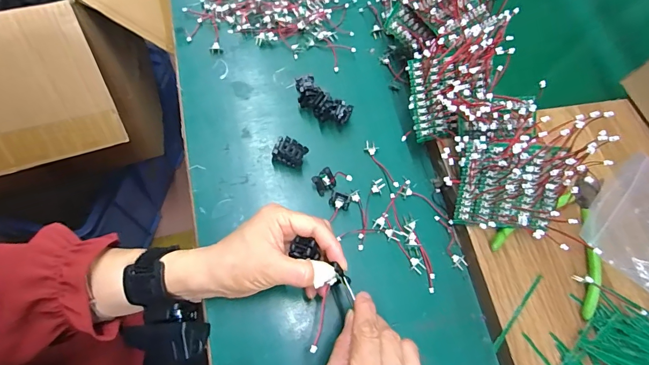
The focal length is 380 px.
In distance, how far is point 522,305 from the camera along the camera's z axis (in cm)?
34.6

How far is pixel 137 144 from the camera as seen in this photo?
0.686 metres

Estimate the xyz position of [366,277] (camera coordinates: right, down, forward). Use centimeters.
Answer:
(4.1, 9.2, 36.9)

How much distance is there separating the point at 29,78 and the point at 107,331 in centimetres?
31.2

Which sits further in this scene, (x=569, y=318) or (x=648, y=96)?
(x=648, y=96)

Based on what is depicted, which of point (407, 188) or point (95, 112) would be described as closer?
point (407, 188)

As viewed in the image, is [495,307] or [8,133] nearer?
[495,307]

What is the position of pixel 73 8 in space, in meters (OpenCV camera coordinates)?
(-0.289, -0.199, 0.436)

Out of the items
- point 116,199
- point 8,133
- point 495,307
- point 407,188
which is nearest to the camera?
point 495,307

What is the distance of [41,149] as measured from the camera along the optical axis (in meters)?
0.473

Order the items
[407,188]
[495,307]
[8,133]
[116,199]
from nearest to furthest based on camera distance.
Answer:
[495,307] → [407,188] → [8,133] → [116,199]

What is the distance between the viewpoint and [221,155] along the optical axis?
0.399 metres

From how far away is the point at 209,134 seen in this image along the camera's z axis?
407 mm

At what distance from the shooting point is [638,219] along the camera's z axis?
397 millimetres

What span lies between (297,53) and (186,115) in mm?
149

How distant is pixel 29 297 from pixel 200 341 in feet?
0.439

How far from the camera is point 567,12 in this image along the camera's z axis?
82.5 centimetres

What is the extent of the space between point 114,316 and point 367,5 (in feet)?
1.469

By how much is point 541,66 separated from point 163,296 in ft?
3.034

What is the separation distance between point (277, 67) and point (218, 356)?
0.311 meters

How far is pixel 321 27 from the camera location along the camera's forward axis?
0.468 meters

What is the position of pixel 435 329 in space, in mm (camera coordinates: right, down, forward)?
(104, 138, 356)

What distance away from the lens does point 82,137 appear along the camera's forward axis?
19.05 inches
